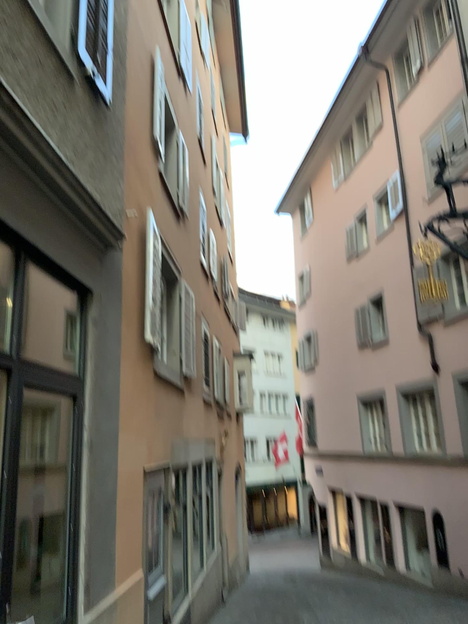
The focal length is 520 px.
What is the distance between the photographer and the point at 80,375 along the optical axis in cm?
365

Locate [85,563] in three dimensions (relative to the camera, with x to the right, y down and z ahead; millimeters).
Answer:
(-1009, 1705, 3527)

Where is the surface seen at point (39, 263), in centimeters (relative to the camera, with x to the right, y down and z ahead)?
(-116, -28, 309)

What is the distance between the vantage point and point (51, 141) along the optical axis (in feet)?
10.5

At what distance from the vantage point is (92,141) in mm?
4090

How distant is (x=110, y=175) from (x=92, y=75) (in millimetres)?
778

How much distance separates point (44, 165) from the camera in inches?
118

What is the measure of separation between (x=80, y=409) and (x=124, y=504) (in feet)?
3.76

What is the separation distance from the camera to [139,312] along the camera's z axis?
494cm

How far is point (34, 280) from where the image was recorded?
3061 millimetres

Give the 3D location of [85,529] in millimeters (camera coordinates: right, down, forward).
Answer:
(-1020, 1490, 3564)

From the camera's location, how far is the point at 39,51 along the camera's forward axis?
3172 mm

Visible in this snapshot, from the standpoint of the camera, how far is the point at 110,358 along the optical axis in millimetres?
4148

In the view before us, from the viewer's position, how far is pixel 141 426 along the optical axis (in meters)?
4.87
